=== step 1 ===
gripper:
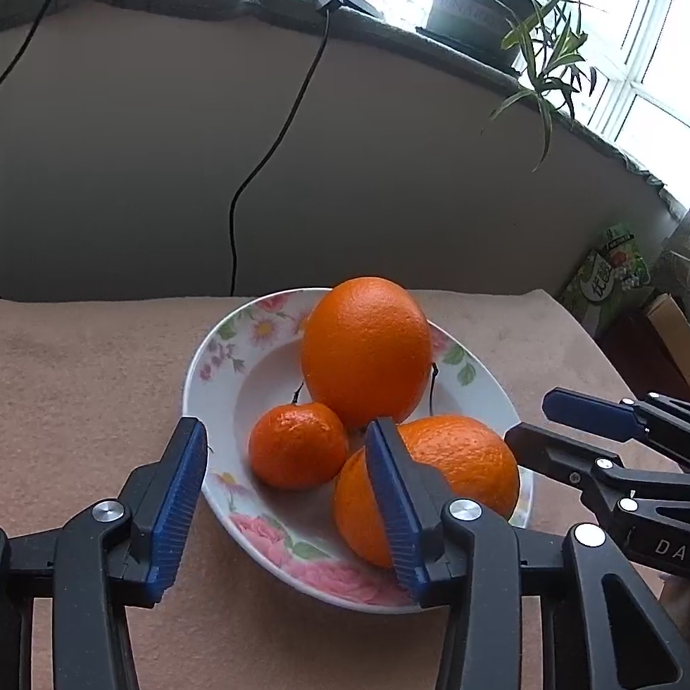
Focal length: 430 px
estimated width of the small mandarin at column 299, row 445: 42 mm
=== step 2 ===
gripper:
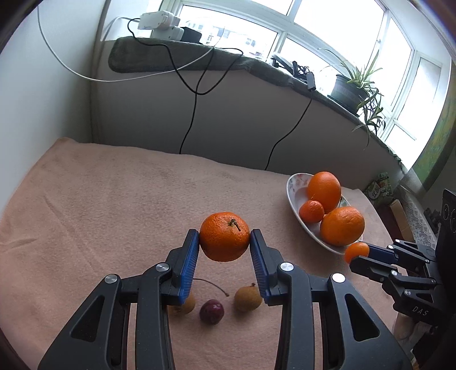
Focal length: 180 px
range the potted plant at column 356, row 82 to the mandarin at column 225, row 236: 644 mm
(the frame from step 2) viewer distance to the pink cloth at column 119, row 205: 185 mm
